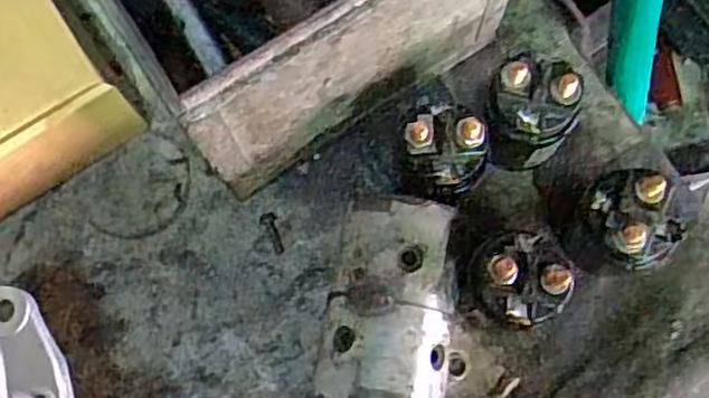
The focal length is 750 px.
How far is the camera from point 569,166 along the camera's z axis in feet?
1.465

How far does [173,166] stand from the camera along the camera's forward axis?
45.0 centimetres

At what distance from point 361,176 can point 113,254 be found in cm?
15.3

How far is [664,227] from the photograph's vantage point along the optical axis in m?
0.365

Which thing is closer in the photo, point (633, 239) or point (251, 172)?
point (633, 239)

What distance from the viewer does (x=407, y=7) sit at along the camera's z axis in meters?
0.341

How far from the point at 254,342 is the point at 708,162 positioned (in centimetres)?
45.4

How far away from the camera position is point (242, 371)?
42.3 centimetres

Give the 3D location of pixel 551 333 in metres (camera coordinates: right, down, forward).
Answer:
(0.111, 0.076, 0.425)

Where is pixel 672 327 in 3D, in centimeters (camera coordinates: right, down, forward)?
(17.7, 7.1, 41.8)

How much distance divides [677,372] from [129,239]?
1.046 feet

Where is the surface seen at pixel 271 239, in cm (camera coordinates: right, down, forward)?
(-4.9, 2.4, 44.0)

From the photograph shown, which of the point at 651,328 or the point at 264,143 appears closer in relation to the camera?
the point at 264,143

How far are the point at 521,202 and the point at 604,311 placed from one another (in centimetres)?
7.7

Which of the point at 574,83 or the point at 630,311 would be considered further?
the point at 630,311

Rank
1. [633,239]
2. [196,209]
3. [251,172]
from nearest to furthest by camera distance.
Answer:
[633,239] → [251,172] → [196,209]

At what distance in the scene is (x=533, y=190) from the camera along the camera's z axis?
0.445 metres

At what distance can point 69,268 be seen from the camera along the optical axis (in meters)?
0.438

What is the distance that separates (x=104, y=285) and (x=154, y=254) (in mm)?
34

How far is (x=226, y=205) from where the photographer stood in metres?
0.446

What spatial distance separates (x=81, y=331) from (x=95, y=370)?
24mm

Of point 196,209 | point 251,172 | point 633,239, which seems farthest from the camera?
point 196,209

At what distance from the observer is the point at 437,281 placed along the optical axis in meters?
0.372
